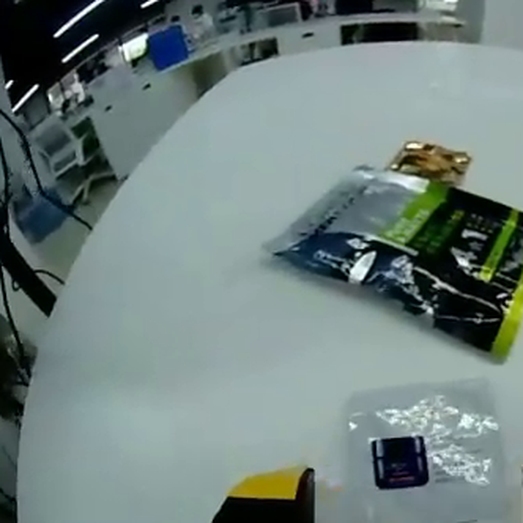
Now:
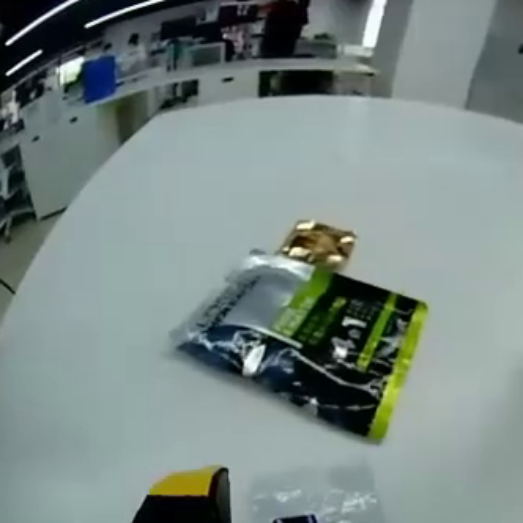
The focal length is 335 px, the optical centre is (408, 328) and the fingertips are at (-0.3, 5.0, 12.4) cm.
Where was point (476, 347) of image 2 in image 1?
out of view
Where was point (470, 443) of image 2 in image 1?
out of view
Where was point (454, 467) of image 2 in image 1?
out of view
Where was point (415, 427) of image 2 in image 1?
out of view
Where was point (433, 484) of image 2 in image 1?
out of view
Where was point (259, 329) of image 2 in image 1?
[369, 236]
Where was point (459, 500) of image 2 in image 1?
out of view
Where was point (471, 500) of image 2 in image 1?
out of view
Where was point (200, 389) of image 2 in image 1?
[301, 300]
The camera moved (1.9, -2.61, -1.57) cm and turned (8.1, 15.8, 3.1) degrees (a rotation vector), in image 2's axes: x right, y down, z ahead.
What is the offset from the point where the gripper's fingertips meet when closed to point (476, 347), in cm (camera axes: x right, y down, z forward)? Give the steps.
Match in image 1: out of view, so can't triangulate
Depth by eye ≈ 24.1 cm
Right of the camera = (x − centre x) × depth / focal length = (476 − 408) × 24.1 / 335 = 4.9 cm
Down from the camera = (y − centre y) × depth / focal length = (347 − 328) × 24.1 / 335 = 1.4 cm
Offset = (right, down, depth) − fingertips = (4.9, 1.4, 24.1) − (-0.3, 5.0, 12.4) = (5.2, -3.6, 11.7) cm
Between the fingers? no
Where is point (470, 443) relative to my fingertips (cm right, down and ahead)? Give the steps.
Match in image 1: out of view, so can't triangulate
Depth by eye ≈ 18.9 cm
Right of the camera ≈ 3.7 cm
Down from the camera ≈ 6.9 cm
Offset = (right, down, depth) − fingertips = (3.7, 6.9, 18.9) − (-0.3, 5.0, 12.4) = (4.0, 1.9, 6.5) cm
Between the fingers? no
